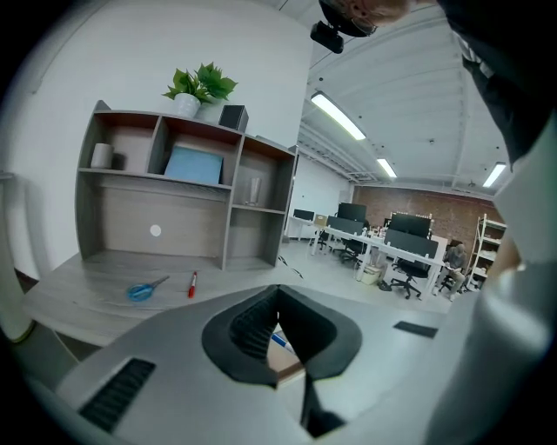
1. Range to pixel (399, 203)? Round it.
148 inches.
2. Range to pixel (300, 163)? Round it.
151 inches.
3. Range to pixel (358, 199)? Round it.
203 inches.
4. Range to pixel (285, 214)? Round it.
24 inches.
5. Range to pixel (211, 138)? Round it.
19 inches.
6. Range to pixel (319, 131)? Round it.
99 inches.
